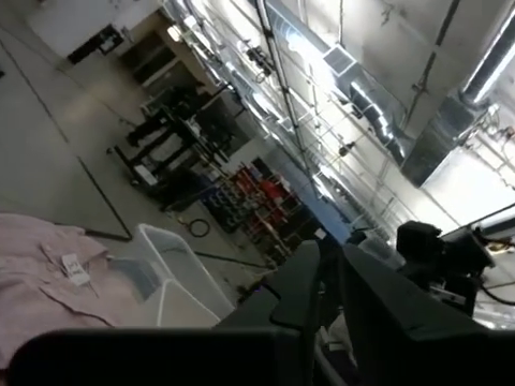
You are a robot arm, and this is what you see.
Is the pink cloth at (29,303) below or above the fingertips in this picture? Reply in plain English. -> The pink cloth at (29,303) appears below the fingertips in the picture.
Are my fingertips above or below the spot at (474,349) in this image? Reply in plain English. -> The fingertips appear above the spot at (474,349) in the image.
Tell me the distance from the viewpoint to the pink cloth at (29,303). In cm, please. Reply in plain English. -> Maybe 38.1 cm.
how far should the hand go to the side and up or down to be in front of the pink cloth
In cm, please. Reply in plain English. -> Approximately 30.9 cm left and 18.7 cm down.
